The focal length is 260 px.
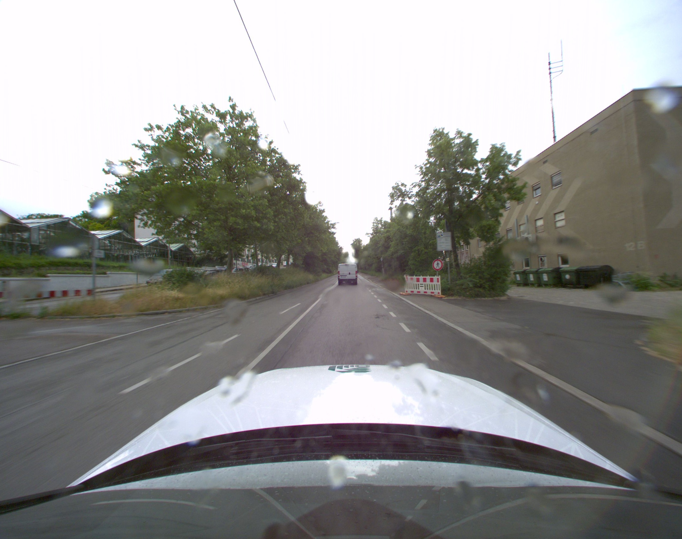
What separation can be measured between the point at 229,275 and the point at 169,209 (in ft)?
18.6

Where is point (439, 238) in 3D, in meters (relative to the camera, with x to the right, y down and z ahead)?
(5.11, -1.60, 13.94)

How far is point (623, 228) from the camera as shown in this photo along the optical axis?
14.7 meters

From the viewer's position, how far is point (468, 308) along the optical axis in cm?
941

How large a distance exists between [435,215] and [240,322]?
41.8 ft

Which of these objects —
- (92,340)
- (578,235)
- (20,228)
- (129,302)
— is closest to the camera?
(92,340)

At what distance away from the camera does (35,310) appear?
951cm

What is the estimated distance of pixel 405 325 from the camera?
6.94 metres

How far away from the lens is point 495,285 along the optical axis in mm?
13425

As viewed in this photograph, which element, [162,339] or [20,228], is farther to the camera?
[20,228]

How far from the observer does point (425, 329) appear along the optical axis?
20.9ft

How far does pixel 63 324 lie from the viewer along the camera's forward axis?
27.6 feet

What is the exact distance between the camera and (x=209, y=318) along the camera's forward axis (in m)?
9.19

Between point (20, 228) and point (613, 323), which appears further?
point (20, 228)

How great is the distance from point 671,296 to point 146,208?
66.3 ft

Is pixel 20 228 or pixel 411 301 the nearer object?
pixel 411 301

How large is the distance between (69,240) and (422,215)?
37.1 metres

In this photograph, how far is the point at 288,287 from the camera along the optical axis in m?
22.4

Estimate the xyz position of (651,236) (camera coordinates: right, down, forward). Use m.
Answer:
(16.18, -1.62, 13.53)

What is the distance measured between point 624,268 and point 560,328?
14503 millimetres

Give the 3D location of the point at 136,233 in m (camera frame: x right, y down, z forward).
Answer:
(-45.68, -7.55, 55.75)

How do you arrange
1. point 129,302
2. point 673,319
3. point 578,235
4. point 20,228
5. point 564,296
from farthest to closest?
point 20,228 > point 578,235 > point 564,296 > point 129,302 > point 673,319

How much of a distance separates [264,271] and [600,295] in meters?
22.8
